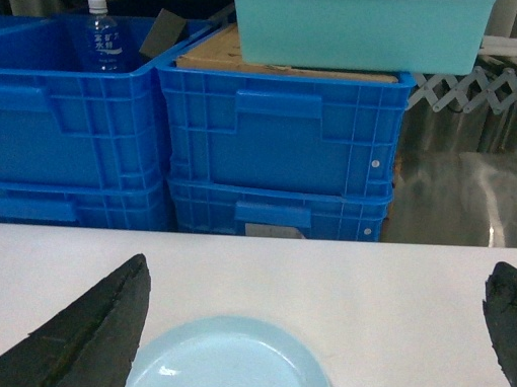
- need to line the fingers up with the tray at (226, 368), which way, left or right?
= left
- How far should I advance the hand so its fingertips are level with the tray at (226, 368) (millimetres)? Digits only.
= 154
